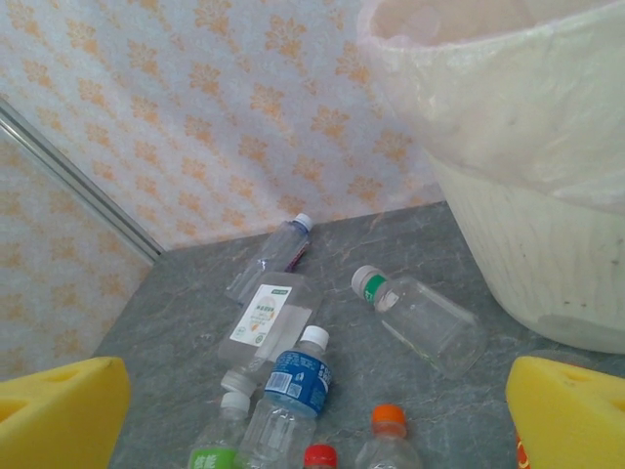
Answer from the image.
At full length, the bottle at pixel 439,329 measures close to 6.4 in.
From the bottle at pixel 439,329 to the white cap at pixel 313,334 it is 5.7 in.
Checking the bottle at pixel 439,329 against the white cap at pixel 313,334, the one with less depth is the bottle.
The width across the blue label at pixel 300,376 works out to 2.4 in.
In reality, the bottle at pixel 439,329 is 2.3 in wide.
